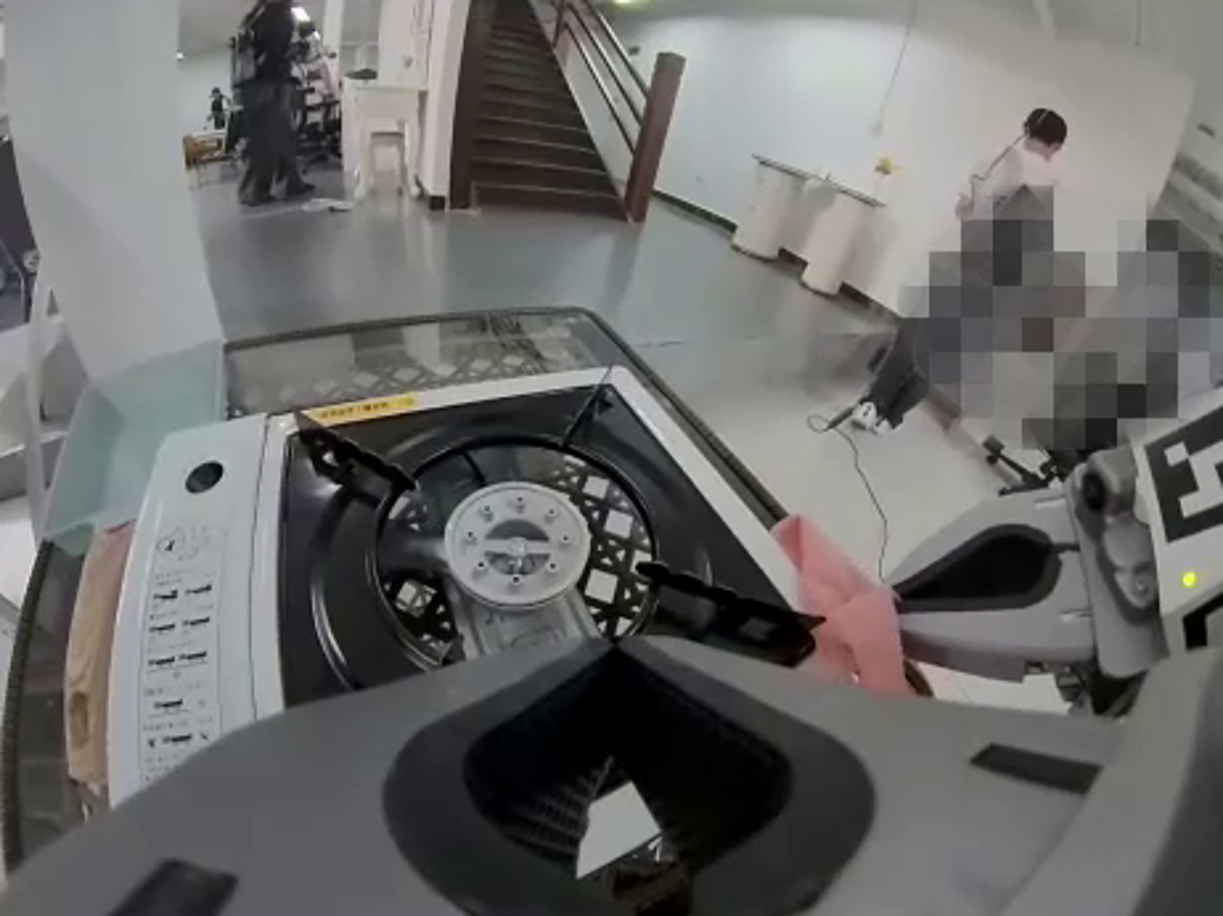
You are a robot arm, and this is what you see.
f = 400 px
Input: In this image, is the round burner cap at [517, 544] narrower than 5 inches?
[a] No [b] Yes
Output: b
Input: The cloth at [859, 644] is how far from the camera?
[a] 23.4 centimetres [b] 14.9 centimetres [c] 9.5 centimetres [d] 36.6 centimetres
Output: b
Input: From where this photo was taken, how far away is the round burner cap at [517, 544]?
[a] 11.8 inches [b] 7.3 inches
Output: b
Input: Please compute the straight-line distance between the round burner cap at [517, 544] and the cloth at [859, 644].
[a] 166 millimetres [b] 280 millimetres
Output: a
